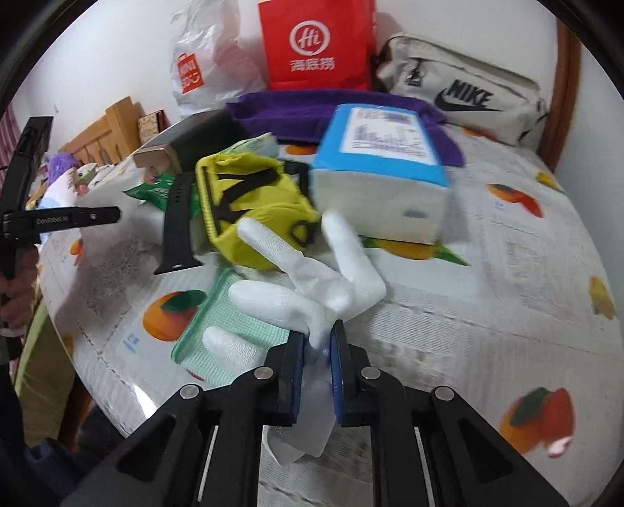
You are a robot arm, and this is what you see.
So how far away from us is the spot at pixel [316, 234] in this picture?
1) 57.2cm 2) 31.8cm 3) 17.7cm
3) 17.7cm
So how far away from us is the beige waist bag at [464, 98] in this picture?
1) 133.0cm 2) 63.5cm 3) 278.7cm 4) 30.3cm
4) 30.3cm
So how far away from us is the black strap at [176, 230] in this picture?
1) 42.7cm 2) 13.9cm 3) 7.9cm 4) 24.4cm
2) 13.9cm
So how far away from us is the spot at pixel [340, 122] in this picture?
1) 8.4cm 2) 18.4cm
2) 18.4cm
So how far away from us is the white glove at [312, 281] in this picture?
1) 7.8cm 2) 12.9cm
2) 12.9cm
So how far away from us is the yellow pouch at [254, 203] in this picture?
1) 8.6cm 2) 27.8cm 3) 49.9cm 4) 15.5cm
4) 15.5cm
